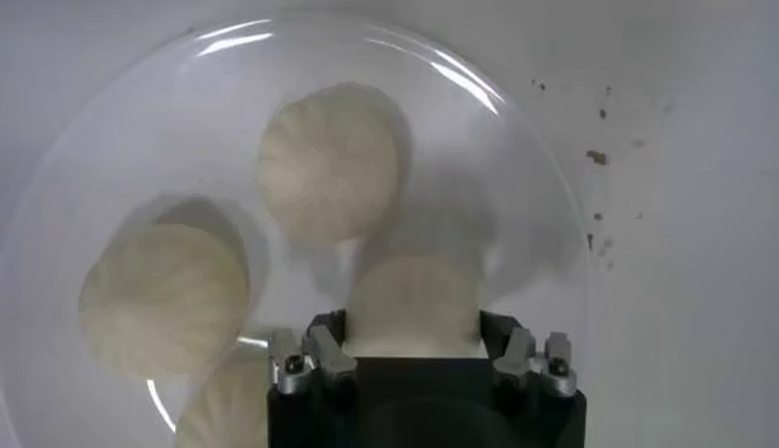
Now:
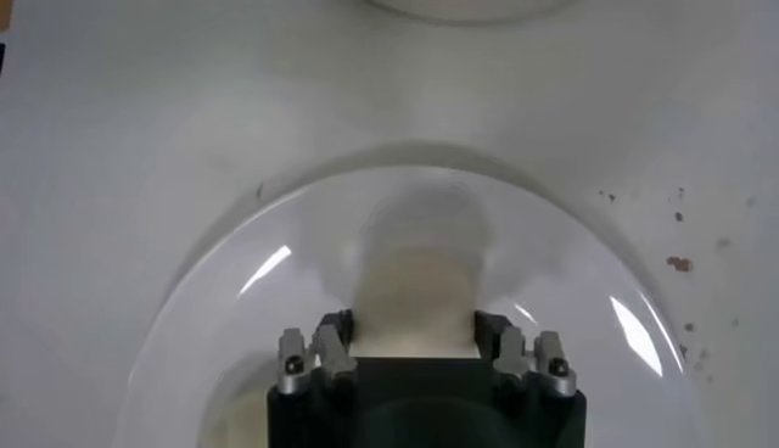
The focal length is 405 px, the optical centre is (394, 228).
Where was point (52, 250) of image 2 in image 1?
out of view
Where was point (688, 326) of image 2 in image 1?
[597, 216]
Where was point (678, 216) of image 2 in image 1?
[602, 113]
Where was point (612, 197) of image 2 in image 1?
[543, 87]
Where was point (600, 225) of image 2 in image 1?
[528, 113]
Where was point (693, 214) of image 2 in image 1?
[616, 114]
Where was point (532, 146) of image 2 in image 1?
[472, 28]
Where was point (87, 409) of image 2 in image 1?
out of view
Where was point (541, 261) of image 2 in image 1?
[465, 133]
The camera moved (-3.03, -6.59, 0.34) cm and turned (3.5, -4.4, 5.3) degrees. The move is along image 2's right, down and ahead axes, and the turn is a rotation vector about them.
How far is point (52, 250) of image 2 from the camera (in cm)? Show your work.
Same point in image 1: out of view, so can't triangulate
Estimated depth ≈ 25.1 cm
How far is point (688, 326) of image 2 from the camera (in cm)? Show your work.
Same point in image 1: (597, 216)
Lens distortion: small
Corrected for the turn = (597, 216) rotated by (-3.5, 4.4, -5.3) degrees = (636, 220)
Parallax in y = 220 - 326 = -106 px
Pixels from centre = 220 - 228 = -8 px
Depth = (focal length * move down - pixels from centre * move ahead) / parallax = (405 * (-6.59) - (-8) * 0.34) / (-106) = (-2668.95 - (-2.72)) / (-106) = -2666.23 / (-106) = 25.2 cm
